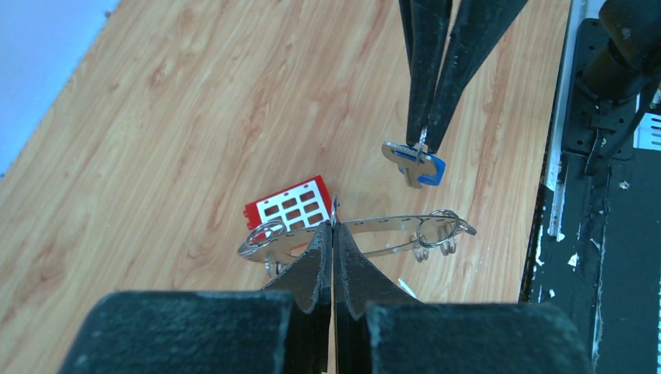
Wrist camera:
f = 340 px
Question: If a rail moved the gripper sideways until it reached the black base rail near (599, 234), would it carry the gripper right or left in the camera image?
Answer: right

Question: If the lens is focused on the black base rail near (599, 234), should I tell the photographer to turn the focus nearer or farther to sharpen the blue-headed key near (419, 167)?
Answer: nearer

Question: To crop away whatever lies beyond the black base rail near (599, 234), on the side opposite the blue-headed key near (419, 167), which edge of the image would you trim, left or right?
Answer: right

